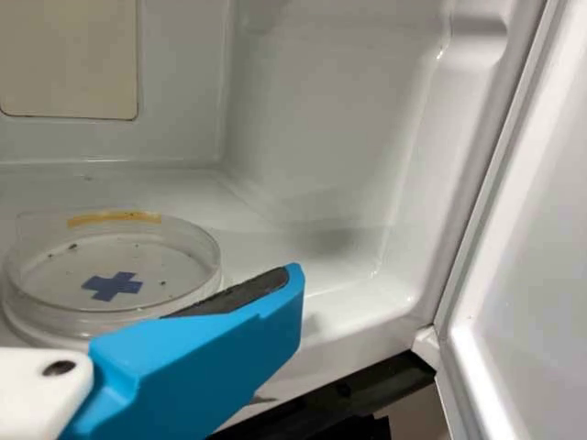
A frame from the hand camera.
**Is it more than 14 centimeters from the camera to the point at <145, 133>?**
Yes.

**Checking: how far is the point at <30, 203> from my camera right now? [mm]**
248 millimeters.

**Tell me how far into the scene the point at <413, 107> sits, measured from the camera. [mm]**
199 millimeters.

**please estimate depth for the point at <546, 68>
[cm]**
15.2 centimeters.

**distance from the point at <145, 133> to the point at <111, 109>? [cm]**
2.9 centimeters.

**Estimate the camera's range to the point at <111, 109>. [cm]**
31.1 centimeters.

